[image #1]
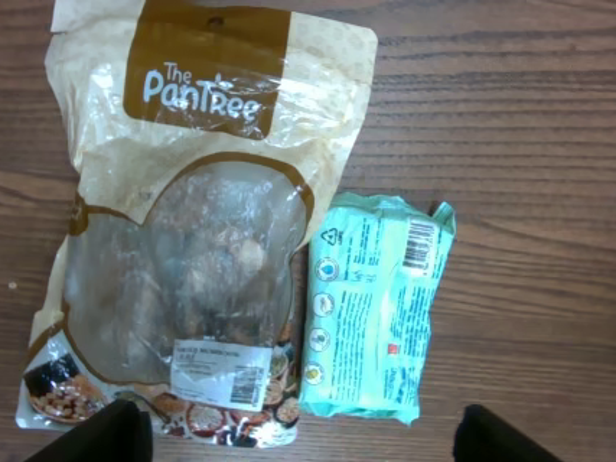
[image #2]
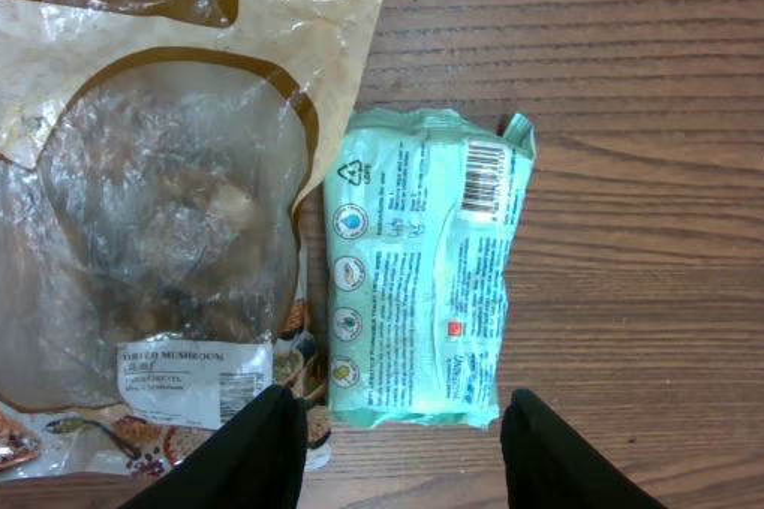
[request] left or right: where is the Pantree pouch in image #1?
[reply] Left.
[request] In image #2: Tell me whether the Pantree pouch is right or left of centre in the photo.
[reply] Left.
